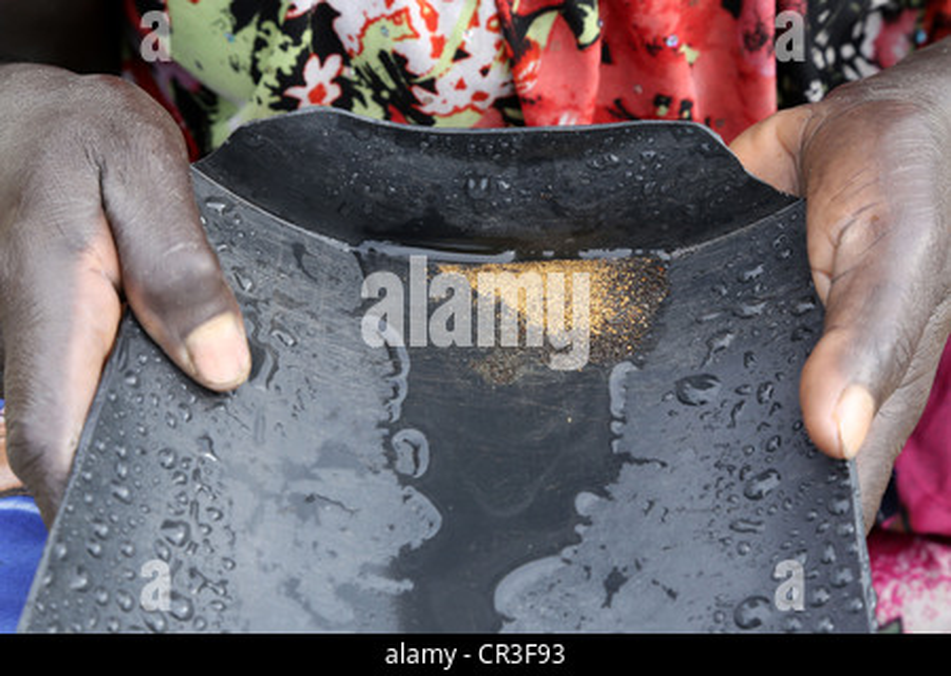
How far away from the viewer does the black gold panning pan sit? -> approx. 0.391m
